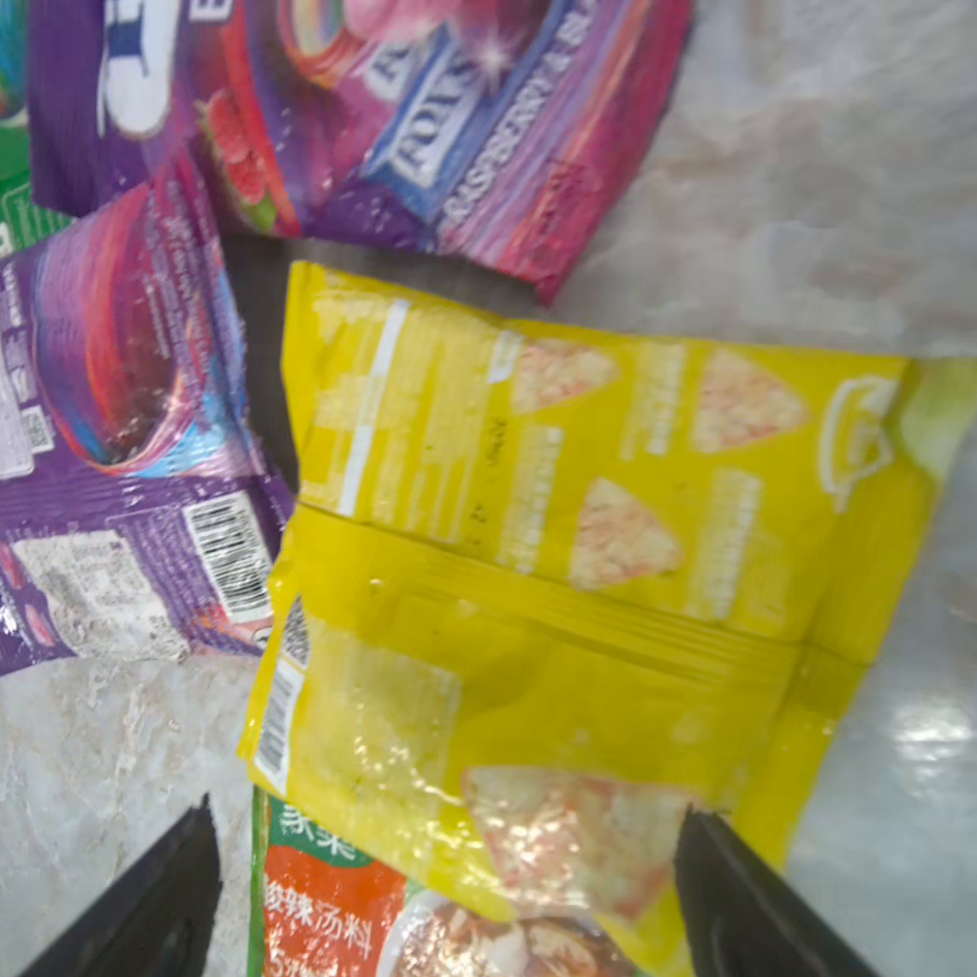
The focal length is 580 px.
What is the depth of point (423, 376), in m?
0.123
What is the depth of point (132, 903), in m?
0.067
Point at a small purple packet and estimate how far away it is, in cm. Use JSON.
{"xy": [108, 494], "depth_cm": 16.4}
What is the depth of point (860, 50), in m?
0.114
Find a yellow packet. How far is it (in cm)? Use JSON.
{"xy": [604, 537], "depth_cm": 11.1}
